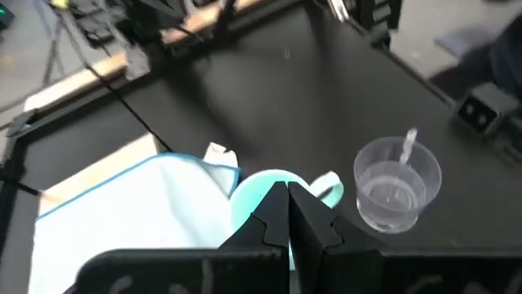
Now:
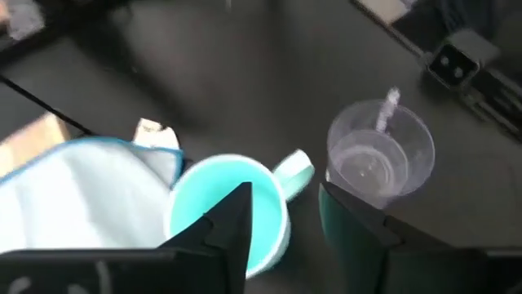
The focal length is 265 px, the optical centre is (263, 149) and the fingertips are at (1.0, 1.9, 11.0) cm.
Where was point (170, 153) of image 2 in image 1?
[230, 170]
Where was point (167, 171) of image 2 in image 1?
[226, 184]
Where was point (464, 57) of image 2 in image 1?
[485, 107]
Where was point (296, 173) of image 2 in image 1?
[326, 190]
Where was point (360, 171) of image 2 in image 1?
[387, 198]
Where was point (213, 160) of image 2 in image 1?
[263, 173]
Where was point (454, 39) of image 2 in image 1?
[476, 91]
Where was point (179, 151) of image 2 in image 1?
[237, 168]
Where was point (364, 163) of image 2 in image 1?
[391, 191]
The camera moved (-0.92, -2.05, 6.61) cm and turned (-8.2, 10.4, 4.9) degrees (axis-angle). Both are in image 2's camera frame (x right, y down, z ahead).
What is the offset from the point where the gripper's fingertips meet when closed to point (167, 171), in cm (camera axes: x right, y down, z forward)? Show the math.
Match in image 1: (226, 184)
Lens distortion: small
With the camera's turn undone = (226, 184) rotated by (8.2, -10.4, -4.9) degrees = (177, 152)
Parallax in y = 152 - 171 = -19 px
Pixels from centre = 152 - 149 = 3 px
Depth = (focal length · move down - pixels from centre · move ahead) / parallax = (265 · (-2.05) - 3 · 6.61) / (-19) = (-543.25 - 19.83) / (-19) = -563.08 / (-19) = 29.6 cm
Right of the camera = (x - centre x) · depth / focal length = (167 - 263) · 29.6 / 265 = -10.7 cm
Down from the camera = (y - centre y) · depth / focal length = (171 - 149) · 29.6 / 265 = 2.5 cm
Offset = (right, down, depth) - fingertips = (-10.7, 2.5, 29.6) - (1.0, 1.9, 11.0) = (-11.7, 0.6, 18.6) cm
Is that point where the fingertips would close? no
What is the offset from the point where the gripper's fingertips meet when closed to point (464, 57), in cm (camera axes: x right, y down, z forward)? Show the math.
Match in image 1: (485, 107)
Lens distortion: small
With the camera's turn undone = (485, 107) rotated by (8.2, -10.4, -4.9) degrees = (414, 59)
Parallax in x = 414 - 464 = -50 px
Pixels from centre = 414 - 263 = 151 px
Depth = (focal length · move right - pixels from centre · move ahead) / parallax = (265 · (-0.92) - 151 · 6.61) / (-50) = (-243.8 - 998.11) / (-50) = -1241.91 / (-50) = 24.8 cm
Right of the camera ≈ 19.1 cm
Down from the camera ≈ -8.7 cm
Offset = (right, down, depth) - fingertips = (19.1, -8.7, 24.8) - (1.0, 1.9, 11.0) = (18.1, -10.6, 13.8) cm
Is that point where the fingertips would close? no
